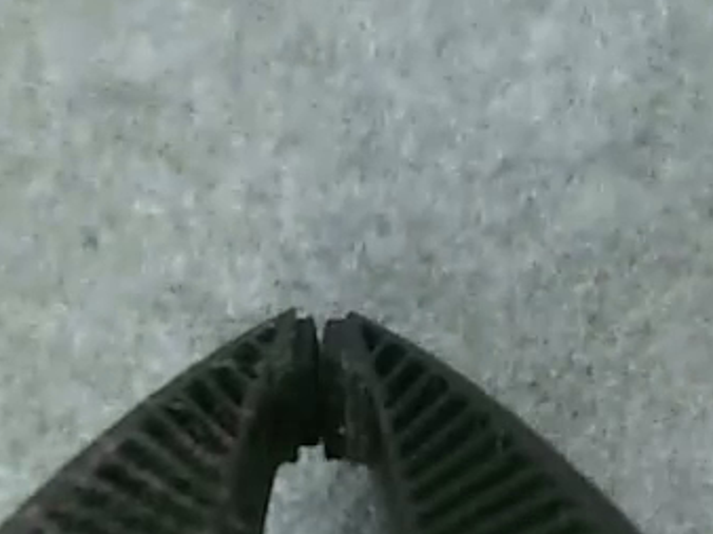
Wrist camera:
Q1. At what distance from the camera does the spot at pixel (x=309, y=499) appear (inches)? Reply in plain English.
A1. The estimated depth of the spot at pixel (x=309, y=499) from the camera is 5.4 inches.

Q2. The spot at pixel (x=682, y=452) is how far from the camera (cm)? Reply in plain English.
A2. The distance from the camera to the spot at pixel (x=682, y=452) is 14.1 centimetres.

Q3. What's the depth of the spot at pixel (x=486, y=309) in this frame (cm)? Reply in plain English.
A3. From where the picture was taken, the spot at pixel (x=486, y=309) is about 13.9 centimetres away.

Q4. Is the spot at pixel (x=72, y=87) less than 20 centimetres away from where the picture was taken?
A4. Yes

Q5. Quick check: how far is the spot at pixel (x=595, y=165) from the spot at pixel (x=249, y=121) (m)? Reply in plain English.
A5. The estimated distance from the spot at pixel (x=249, y=121) to the spot at pixel (x=595, y=165) is 0.051 metres.

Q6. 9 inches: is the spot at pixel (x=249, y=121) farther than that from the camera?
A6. No

